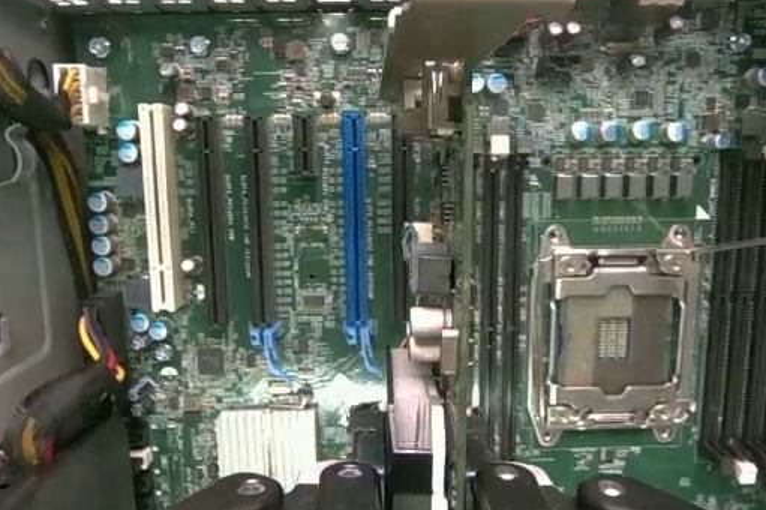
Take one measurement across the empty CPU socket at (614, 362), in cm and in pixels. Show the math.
Actual size ≈ 8.4 cm
Edges: (614, 248), (614, 428)
Size in pixels = 428 - 248 = 180 px
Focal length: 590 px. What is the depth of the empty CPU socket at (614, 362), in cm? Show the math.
Distance from the camera = focal length × actual size / size in pixels = 590 × 8.4 / 180 = 27.5 cm
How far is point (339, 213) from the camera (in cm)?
25.6
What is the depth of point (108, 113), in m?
0.247
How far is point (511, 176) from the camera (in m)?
0.250
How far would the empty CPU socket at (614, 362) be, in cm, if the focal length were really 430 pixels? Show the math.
Distance from the camera = focal length × actual size / size in pixels = 430 × 8.4 / 180 = 20.1 cm
